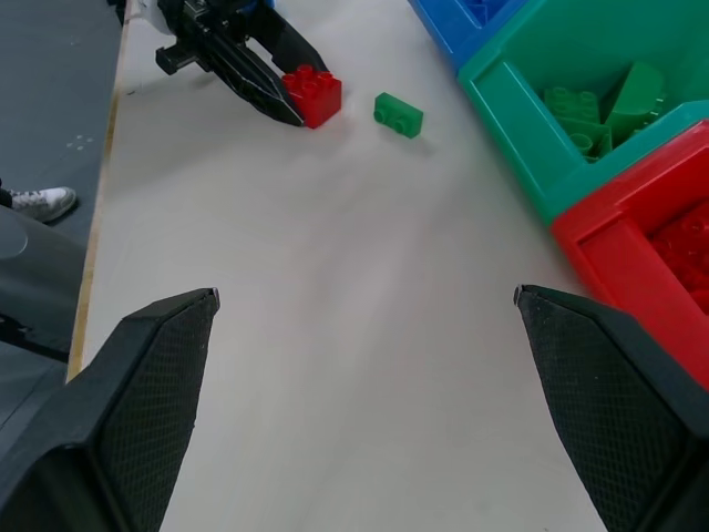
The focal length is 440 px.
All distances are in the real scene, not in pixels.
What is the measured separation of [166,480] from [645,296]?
0.17 m

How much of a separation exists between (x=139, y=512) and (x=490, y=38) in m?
0.27

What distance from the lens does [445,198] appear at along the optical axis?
0.24m

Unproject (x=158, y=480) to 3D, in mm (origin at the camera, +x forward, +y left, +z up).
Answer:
(69, 30, -35)

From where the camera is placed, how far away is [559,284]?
0.681 feet

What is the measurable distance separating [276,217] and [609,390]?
0.19 m

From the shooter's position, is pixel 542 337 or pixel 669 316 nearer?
pixel 542 337

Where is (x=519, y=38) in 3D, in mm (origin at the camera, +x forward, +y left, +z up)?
(238, -93, 123)

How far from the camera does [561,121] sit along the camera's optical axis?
9.73 inches

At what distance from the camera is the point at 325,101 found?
10.79 inches

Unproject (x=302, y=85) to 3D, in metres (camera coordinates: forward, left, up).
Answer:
(0.269, 0.028, 0.109)

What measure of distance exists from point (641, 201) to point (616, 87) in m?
0.13

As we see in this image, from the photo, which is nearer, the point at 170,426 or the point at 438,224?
the point at 170,426

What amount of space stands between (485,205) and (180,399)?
0.20 meters

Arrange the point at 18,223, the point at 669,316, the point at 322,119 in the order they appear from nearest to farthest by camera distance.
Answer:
the point at 669,316
the point at 322,119
the point at 18,223

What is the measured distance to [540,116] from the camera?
21.6 centimetres

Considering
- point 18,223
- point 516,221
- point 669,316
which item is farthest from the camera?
point 18,223

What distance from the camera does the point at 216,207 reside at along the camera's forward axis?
0.24 meters

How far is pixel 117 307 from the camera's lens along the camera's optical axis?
0.663 ft

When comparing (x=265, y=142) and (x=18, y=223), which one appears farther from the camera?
(x=18, y=223)

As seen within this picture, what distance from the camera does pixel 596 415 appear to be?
72mm

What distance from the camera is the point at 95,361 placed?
0.07 meters
